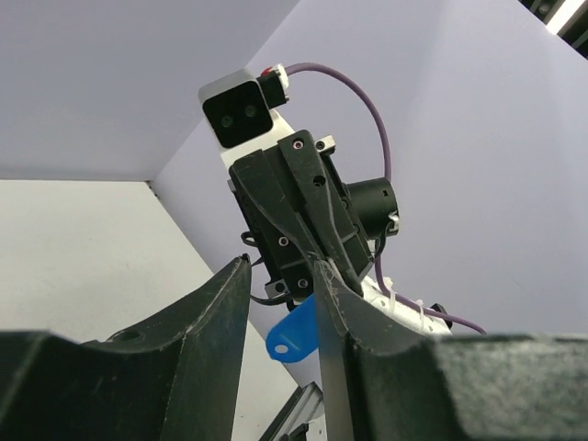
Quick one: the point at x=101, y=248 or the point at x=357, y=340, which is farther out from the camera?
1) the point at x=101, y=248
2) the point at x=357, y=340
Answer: 1) the point at x=101, y=248
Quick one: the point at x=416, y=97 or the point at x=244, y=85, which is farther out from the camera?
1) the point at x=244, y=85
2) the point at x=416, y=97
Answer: 2) the point at x=416, y=97
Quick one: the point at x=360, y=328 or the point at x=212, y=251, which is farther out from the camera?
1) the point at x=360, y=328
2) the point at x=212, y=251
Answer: 2) the point at x=212, y=251
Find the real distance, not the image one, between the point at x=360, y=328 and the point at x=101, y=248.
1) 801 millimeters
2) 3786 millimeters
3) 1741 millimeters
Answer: 1) 801 millimeters
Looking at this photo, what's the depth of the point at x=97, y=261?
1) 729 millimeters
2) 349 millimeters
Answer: 1) 729 millimeters
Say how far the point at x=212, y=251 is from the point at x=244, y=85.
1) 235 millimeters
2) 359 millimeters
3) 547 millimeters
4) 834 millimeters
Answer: 4) 834 millimeters
